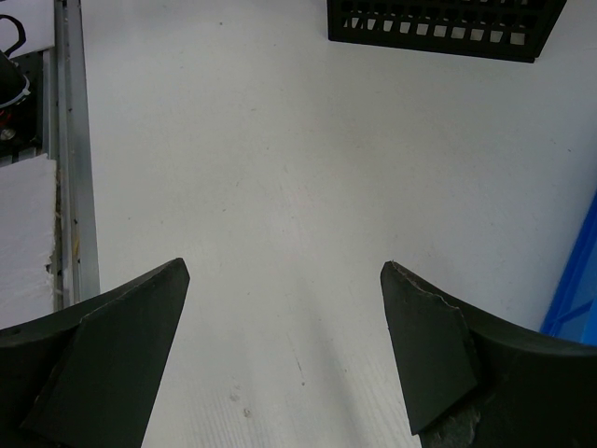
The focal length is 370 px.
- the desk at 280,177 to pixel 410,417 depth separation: 273 mm
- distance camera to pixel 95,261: 361 mm
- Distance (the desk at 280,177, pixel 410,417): 301 mm
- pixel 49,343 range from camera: 70 mm
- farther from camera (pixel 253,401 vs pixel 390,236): pixel 390,236
